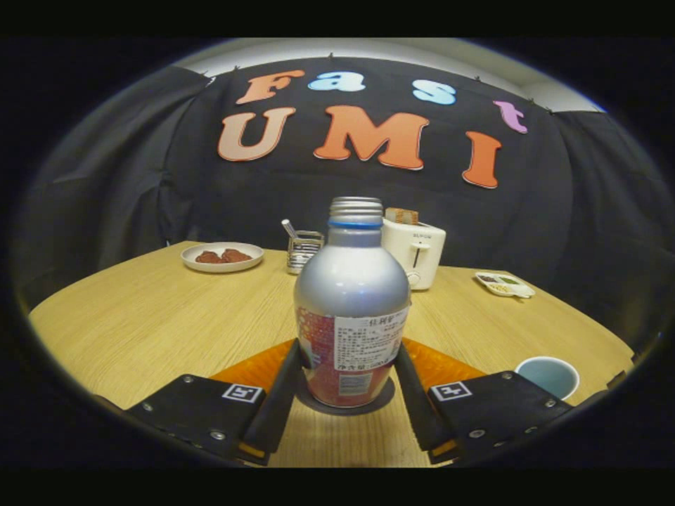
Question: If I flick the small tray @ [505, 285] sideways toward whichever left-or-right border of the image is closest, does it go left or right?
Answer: right

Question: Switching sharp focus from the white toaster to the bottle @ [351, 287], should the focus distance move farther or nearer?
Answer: nearer

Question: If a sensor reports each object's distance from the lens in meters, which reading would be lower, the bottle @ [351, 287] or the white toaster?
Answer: the bottle

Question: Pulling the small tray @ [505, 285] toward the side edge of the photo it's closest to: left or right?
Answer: right

